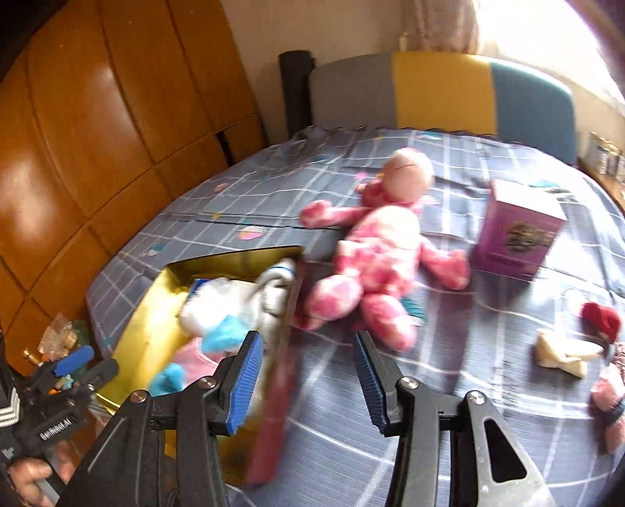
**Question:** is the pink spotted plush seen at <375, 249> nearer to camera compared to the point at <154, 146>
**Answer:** yes

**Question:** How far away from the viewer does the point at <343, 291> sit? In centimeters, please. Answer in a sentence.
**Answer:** The camera sees the point at <343, 291> at a depth of 20.7 cm.

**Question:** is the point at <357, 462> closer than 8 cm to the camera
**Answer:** no

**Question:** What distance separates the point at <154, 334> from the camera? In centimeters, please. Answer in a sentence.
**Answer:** Measured from the camera, the point at <154, 334> is 34.0 cm away.

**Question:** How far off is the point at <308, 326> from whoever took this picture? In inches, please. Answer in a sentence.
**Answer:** The distance from the camera to the point at <308, 326> is 11.0 in.

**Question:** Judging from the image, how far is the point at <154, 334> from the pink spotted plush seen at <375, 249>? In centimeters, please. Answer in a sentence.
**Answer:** The Euclidean distance from the point at <154, 334> to the pink spotted plush seen at <375, 249> measures 36.8 cm.

